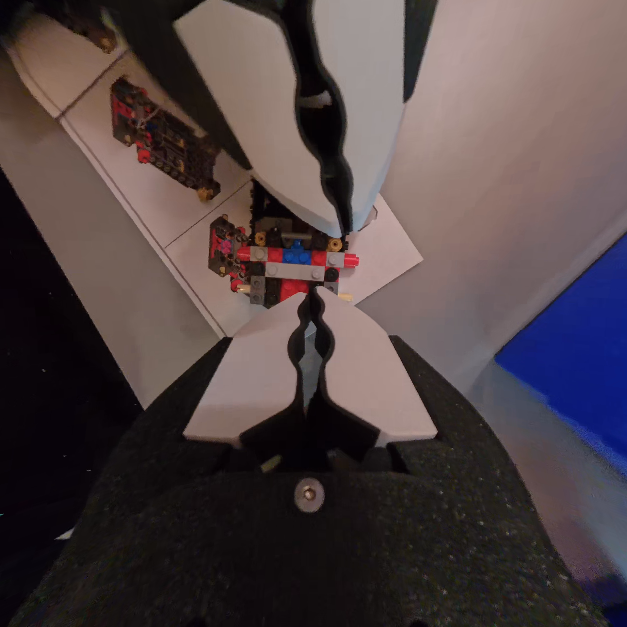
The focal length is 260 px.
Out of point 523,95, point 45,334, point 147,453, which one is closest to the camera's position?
point 147,453

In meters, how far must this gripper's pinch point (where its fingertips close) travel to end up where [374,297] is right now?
0.040

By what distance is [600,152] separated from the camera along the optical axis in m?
0.136

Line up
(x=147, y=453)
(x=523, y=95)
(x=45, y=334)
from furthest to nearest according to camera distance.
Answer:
(x=45, y=334), (x=523, y=95), (x=147, y=453)

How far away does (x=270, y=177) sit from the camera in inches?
4.02

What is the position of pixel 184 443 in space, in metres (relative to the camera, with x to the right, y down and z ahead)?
(-0.031, 0.031, 0.062)

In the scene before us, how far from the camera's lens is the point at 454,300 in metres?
0.153

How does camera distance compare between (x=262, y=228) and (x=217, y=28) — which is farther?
(x=262, y=228)

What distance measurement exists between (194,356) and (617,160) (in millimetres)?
261

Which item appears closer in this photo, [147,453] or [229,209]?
[147,453]

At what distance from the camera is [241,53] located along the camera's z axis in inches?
2.97

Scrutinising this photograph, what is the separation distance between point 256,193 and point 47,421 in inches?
9.35

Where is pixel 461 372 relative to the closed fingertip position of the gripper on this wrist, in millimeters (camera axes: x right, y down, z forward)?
(91, 45, 15)

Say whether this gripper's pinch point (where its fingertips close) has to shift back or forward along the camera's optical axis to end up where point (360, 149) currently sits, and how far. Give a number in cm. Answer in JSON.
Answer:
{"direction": "back", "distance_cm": 4.3}

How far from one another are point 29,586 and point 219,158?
15.87 inches

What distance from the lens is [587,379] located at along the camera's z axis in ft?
0.315

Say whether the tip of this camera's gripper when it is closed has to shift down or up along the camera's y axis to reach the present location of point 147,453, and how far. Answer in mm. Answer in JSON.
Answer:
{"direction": "down", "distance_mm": 42}

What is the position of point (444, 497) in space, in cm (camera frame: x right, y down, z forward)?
(2.5, 3.4, 4.9)

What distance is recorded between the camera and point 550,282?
147 millimetres

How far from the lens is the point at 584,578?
0.554ft

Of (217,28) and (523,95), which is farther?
(523,95)

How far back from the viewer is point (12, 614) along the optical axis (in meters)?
0.236

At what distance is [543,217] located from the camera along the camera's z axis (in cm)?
14.3

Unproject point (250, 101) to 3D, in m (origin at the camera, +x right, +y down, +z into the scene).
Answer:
(-0.020, -0.068, 0.084)

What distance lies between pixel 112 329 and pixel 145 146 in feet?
0.379

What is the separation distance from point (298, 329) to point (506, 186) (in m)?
0.140
